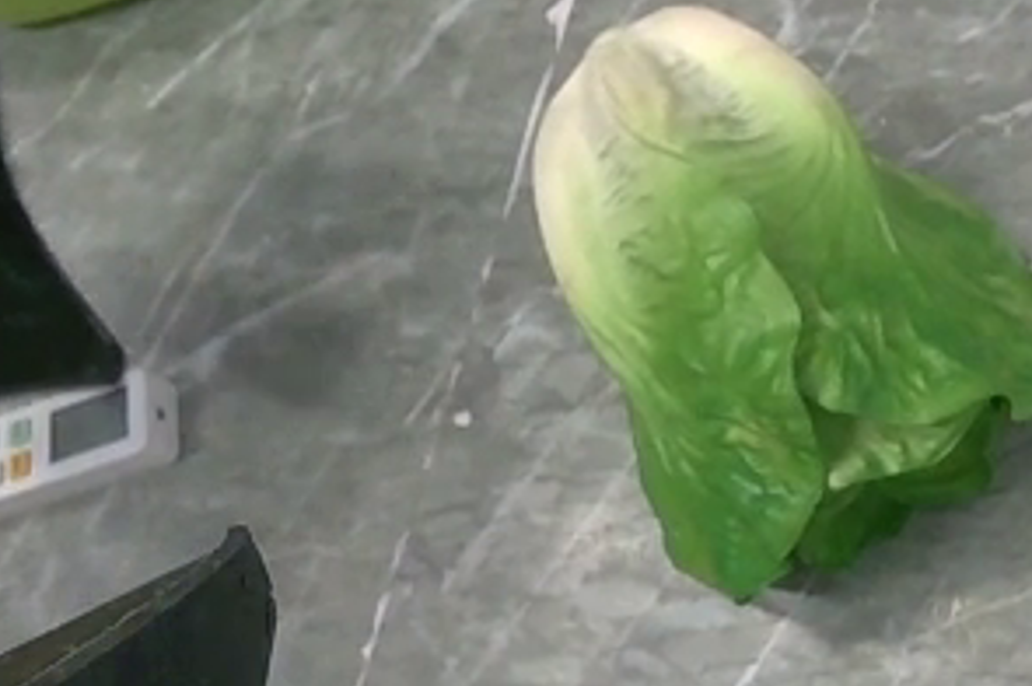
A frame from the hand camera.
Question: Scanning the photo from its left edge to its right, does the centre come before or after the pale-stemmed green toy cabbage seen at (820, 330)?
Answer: before

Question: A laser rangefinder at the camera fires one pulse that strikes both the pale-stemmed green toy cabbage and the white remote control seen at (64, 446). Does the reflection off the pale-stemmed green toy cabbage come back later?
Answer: no

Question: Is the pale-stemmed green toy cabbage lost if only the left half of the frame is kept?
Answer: yes

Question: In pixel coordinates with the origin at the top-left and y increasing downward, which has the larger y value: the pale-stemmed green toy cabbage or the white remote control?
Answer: the white remote control

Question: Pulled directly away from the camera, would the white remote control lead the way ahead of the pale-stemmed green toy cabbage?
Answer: yes

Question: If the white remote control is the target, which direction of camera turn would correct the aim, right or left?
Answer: left

